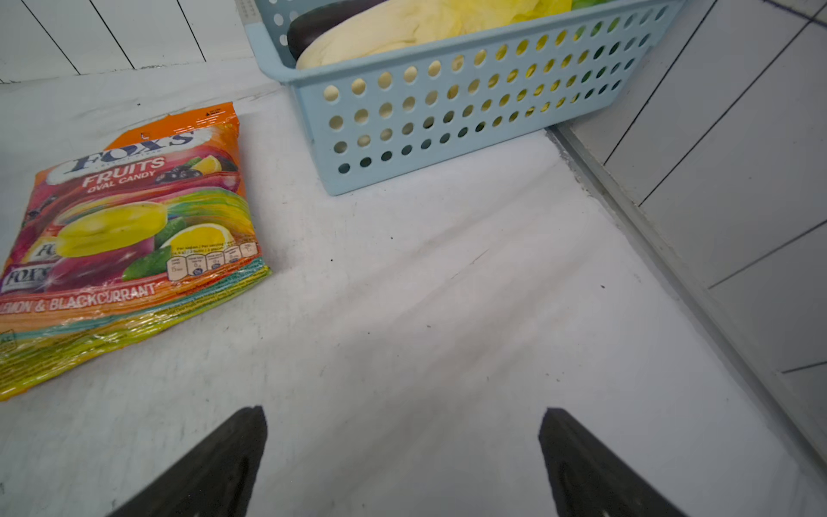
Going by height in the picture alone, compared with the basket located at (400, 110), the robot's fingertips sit lower.
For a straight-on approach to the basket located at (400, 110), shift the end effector 0.2 centimetres left and 8.5 centimetres up.
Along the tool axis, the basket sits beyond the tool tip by 12.9 centimetres.
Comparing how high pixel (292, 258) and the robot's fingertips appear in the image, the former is higher.
